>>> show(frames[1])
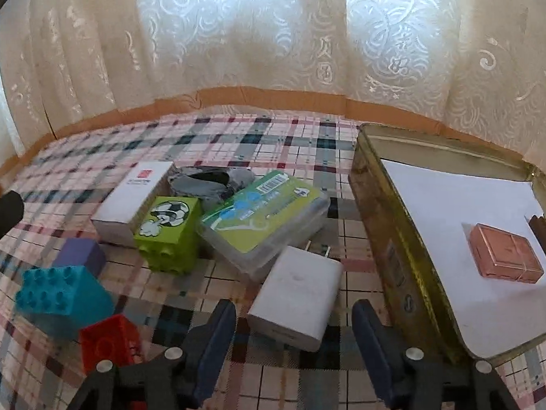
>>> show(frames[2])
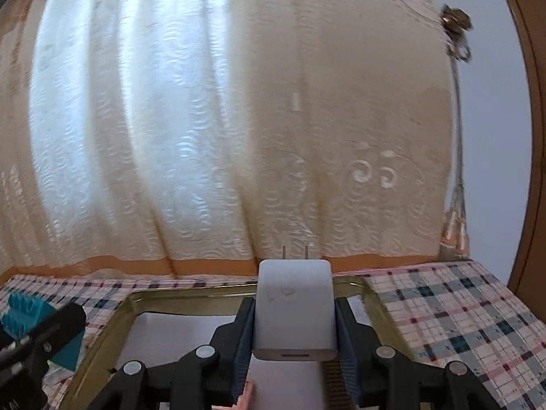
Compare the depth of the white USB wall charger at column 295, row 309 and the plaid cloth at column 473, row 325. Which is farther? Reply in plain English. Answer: Comparing the white USB wall charger at column 295, row 309 with the plaid cloth at column 473, row 325, the object at greater depth is the plaid cloth.
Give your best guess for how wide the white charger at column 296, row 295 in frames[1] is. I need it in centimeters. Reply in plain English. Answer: To fit around the white charger at column 296, row 295 in frames[1], the fingers should spread 3.6 cm.
